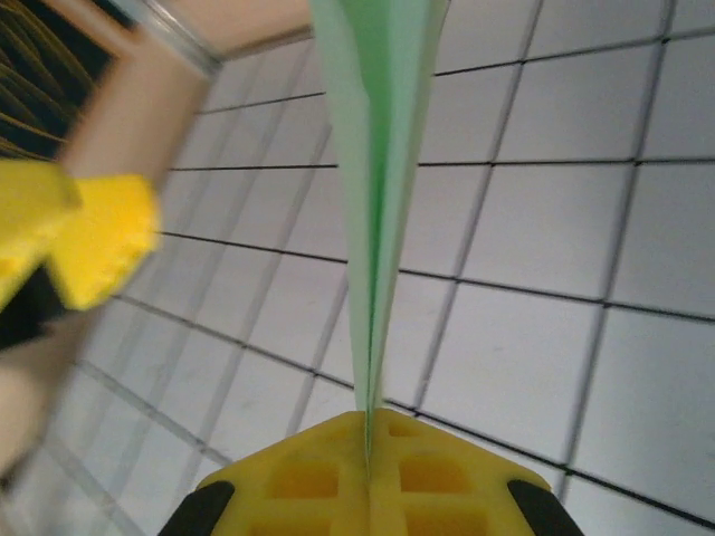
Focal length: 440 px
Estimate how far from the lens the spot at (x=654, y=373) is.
24.0 cm.
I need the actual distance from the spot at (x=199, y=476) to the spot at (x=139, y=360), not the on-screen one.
19.1 cm.
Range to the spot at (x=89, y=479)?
49.4 cm.
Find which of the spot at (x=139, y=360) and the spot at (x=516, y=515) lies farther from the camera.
The spot at (x=139, y=360).
